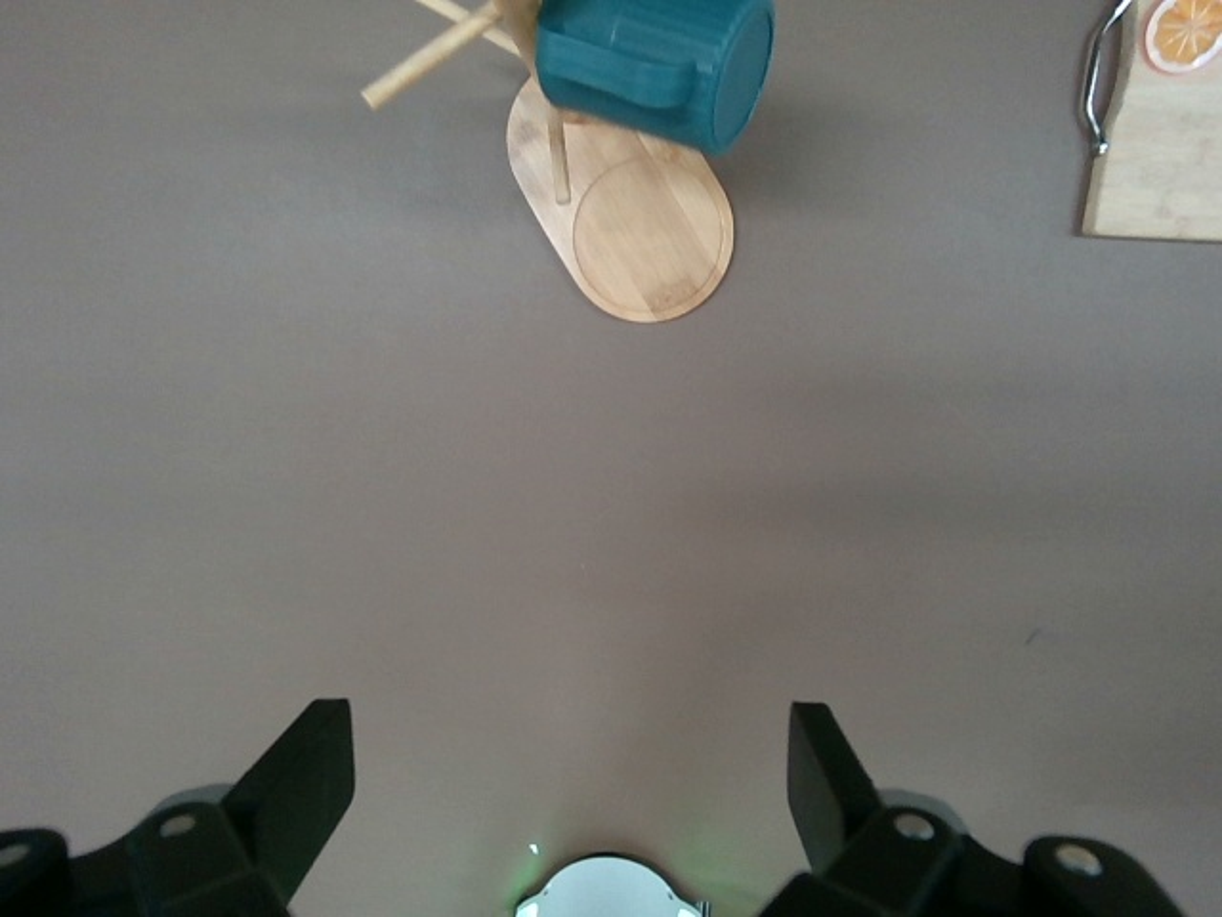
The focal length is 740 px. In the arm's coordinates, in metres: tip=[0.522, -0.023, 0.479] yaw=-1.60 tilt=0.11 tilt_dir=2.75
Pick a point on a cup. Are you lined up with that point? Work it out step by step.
Cup: at (659, 67)
Where the gripper would land: (628, 430)
Offset right in the image ≈ 0.024 m
Offset up in the image ≈ 0.206 m
Image right, in the arm's axes = (cos(yaw), sin(yaw)) = (cos(-1.60), sin(-1.60)) = (-0.029, -1.000)
Image up, in the arm's axes = (-sin(yaw), cos(yaw)) = (1.000, -0.029)
Move = offset right × image right + offset up × image up = 0.024 × (-0.029, -1.000) + 0.206 × (1.000, -0.029) = (0.205, -0.030) m
Goal = tip + move = (0.522, -0.023) + (0.205, -0.030) = (0.727, -0.053) m
Length of the move = √(0.205² + (-0.030)²) = 0.207 m
Lined up (within 0.02 m)? 0.207 ≥ 0.02, so no
